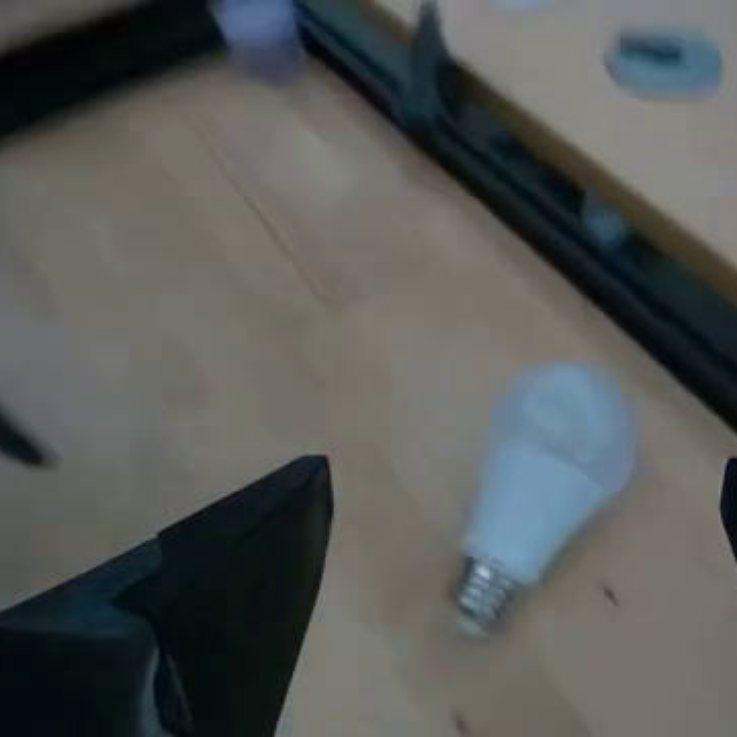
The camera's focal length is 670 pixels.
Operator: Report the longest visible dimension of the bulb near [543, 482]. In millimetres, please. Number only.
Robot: 90
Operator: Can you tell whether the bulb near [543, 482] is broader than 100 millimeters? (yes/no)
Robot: no
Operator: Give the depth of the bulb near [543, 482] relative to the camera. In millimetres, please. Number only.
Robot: 248
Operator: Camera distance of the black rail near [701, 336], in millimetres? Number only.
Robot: 298
